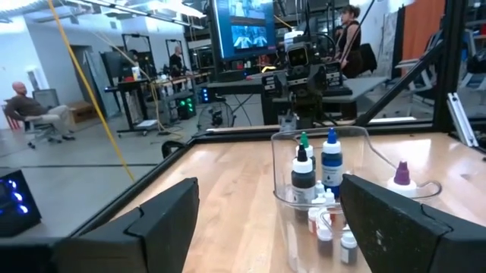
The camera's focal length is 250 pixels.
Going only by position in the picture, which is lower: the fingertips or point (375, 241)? Point (375, 241).
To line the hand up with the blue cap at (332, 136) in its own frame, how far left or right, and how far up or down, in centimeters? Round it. 13 cm to the right, then 7 cm down.
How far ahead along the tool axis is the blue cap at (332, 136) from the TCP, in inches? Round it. Approximately 11 in.
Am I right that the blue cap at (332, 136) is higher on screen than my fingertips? Yes.
